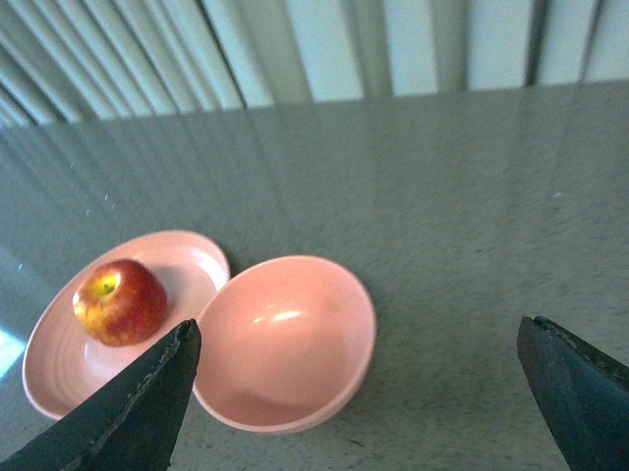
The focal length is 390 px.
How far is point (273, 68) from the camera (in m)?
0.60
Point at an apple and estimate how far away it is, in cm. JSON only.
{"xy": [119, 301], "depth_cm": 33.0}
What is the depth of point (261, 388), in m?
0.30
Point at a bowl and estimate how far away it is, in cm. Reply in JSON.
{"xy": [286, 343], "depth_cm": 32.2}
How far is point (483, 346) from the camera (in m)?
0.29
